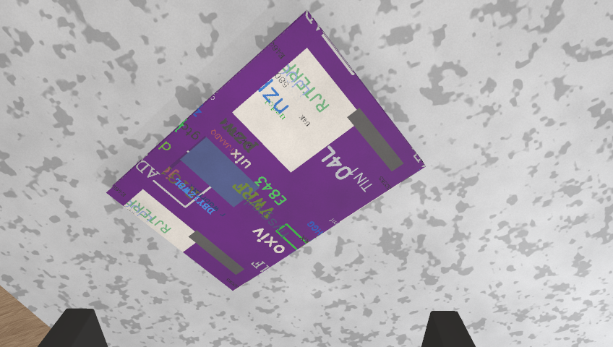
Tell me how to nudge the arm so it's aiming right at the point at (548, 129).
right by 16.4 cm; up by 1.0 cm
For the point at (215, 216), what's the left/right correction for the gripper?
left by 4.8 cm
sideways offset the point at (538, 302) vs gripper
right by 20.5 cm
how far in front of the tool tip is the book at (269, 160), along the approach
13.1 cm
